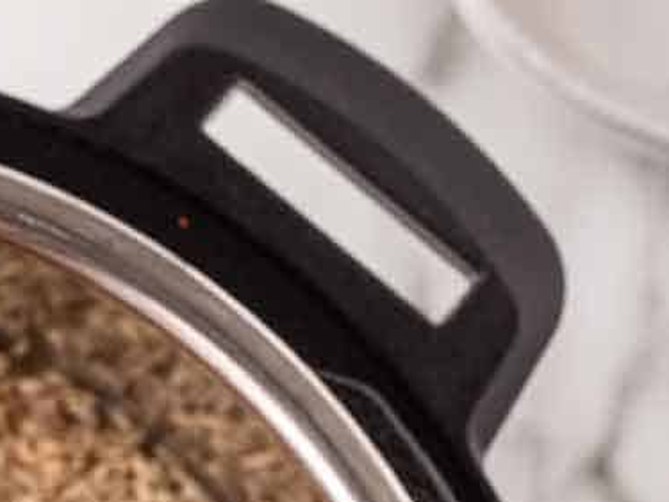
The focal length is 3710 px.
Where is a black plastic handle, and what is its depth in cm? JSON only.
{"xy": [371, 156], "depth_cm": 52.4}
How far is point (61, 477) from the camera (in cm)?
58.7
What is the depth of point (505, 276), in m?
0.521
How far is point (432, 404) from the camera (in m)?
0.525
